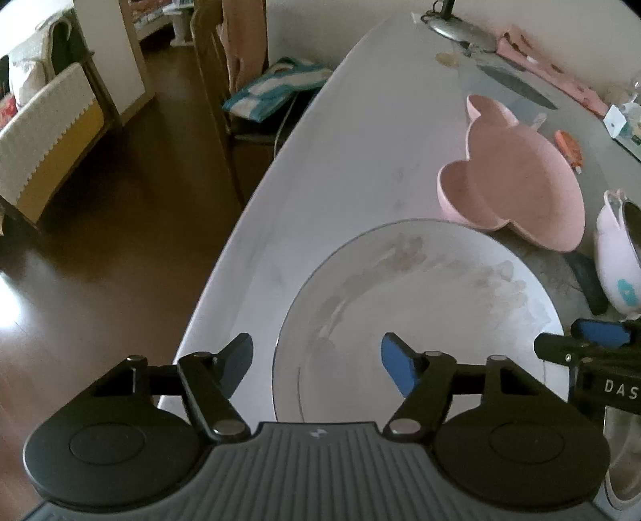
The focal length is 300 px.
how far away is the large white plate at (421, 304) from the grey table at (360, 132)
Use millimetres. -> 188
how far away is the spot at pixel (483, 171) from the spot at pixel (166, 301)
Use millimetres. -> 1028
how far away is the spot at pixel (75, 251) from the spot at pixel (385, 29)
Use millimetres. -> 1424
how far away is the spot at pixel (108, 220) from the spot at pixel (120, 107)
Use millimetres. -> 790
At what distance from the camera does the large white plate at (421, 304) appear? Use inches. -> 8.2
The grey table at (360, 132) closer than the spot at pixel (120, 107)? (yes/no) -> yes
